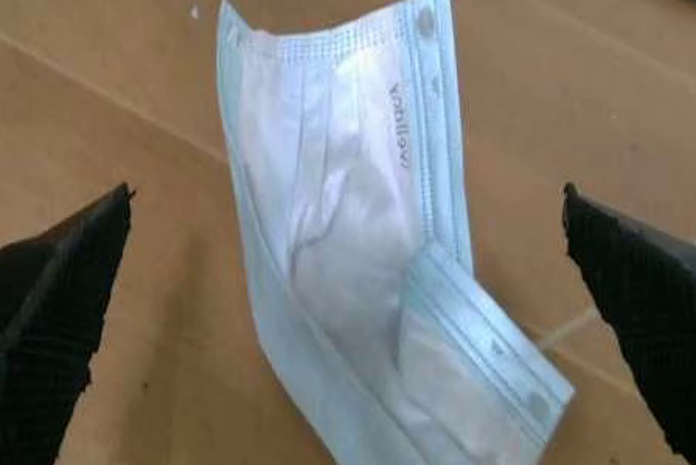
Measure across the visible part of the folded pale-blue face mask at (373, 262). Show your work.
Real span ≈ 8.5 cm
Opposite edges: (250, 301), (469, 233)
Span in the image = √((469 - 250)² + (301 - 233)²) = 229 px
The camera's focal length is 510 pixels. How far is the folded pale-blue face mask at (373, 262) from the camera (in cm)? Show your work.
Distance from the camera = focal length · real span / span in the image = 510 · 8.5 / 229 = 18.9 cm
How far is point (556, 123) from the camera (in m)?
0.24
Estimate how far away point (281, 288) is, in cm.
17.6
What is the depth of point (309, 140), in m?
0.19
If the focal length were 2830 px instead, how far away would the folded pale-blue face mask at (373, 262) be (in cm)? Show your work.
Distance from the camera = focal length · real span / span in the image = 2830 · 8.5 / 229 = 105.0 cm
